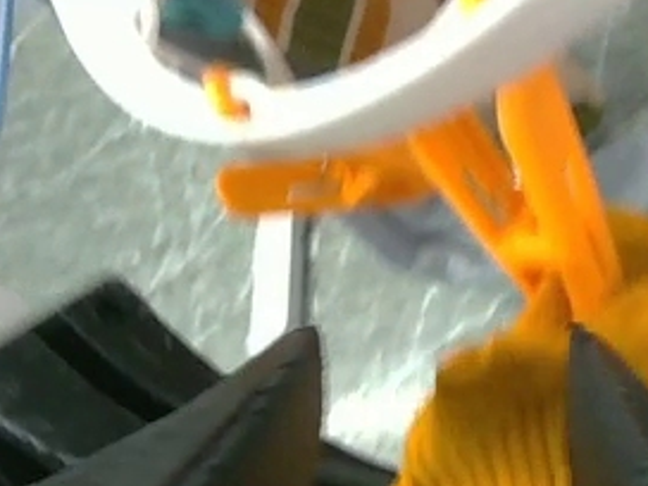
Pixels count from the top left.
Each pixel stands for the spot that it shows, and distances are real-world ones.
**Between point (156, 10) and point (370, 96), what's the distance?**
0.09 m

**how far past point (265, 96) is point (108, 372), depth-wise**
0.04 m

**Would you say point (384, 51) is behind point (91, 477), depth-wise, from the camera's view? (Y/N)**
Y

